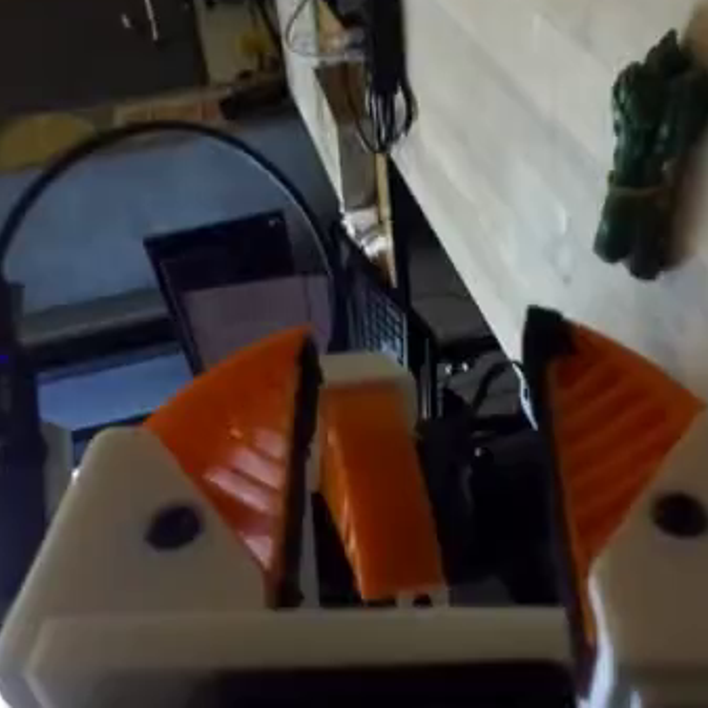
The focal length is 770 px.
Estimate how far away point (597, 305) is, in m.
0.433
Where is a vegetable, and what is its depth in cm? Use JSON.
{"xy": [650, 152], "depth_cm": 30.8}
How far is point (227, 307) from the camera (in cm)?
126.4
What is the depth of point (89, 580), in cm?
11.3
